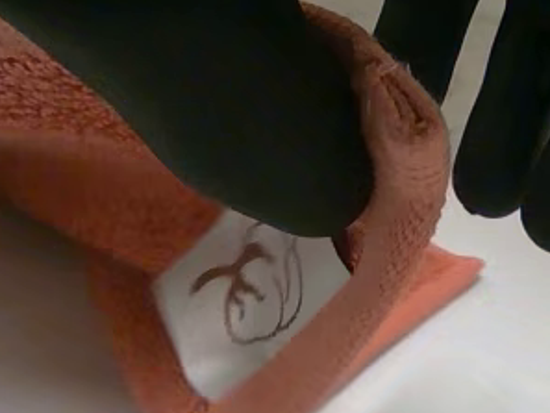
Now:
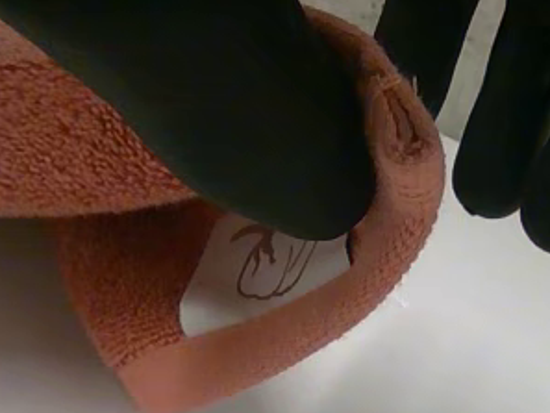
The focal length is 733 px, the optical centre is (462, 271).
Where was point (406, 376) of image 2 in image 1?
out of view
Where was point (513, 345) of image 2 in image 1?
out of view
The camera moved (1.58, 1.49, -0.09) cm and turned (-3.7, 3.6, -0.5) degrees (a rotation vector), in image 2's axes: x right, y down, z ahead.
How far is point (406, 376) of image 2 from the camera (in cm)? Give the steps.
Match in image 1: out of view, so can't triangulate
Estimated depth ≈ 26.1 cm
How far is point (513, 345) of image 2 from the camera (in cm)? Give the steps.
Match in image 1: out of view, so can't triangulate
Estimated depth ≈ 32.6 cm
